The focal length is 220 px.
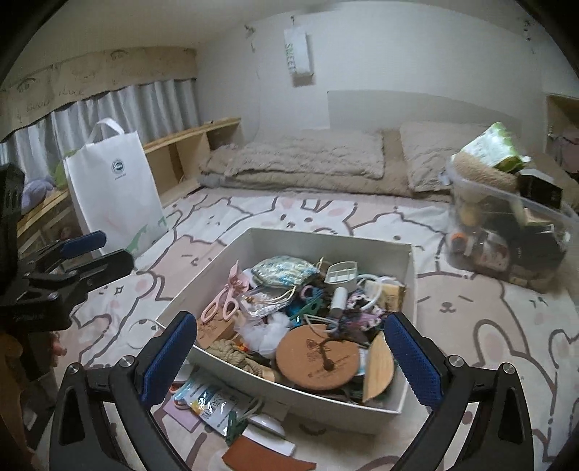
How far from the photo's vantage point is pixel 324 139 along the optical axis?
905mm

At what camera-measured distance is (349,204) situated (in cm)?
68.0

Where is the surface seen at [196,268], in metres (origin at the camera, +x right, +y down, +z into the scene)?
(-0.242, 0.049, 0.531)

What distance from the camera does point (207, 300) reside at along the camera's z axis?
0.349 metres

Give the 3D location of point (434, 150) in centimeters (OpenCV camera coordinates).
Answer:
(55.1, -38.0, 67.4)

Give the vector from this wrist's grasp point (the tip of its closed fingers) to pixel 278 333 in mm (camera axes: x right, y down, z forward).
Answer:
(-19, 71, 143)

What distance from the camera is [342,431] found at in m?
0.202

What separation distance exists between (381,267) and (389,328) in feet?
0.920

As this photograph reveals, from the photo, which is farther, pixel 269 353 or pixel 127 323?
pixel 127 323

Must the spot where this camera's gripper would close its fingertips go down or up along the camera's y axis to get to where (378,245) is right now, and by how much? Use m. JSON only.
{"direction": "up", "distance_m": 0.043}

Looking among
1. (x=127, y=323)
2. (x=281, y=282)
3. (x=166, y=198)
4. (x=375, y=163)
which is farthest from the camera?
(x=166, y=198)

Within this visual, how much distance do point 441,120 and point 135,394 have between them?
1.317 m

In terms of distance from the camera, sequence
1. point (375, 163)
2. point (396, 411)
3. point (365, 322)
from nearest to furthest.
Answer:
1. point (396, 411)
2. point (365, 322)
3. point (375, 163)

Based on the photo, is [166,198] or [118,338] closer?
[118,338]

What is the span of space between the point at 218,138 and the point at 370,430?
5.206 ft

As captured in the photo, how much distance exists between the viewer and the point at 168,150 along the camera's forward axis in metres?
1.050

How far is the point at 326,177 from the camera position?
813mm

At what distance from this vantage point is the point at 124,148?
45.7 centimetres

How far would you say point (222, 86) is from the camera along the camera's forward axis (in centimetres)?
111.1

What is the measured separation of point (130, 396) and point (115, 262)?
0.103 meters

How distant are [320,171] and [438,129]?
595 millimetres

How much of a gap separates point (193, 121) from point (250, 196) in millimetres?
907

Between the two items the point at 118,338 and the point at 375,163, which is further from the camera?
the point at 375,163

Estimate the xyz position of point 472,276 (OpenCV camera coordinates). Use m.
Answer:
(0.399, 0.060, 0.373)

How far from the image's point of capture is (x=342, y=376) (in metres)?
0.204

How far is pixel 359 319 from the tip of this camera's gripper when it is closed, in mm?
149

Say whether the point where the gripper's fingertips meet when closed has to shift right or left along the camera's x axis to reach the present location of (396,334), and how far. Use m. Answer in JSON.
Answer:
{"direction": "right", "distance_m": 0.049}
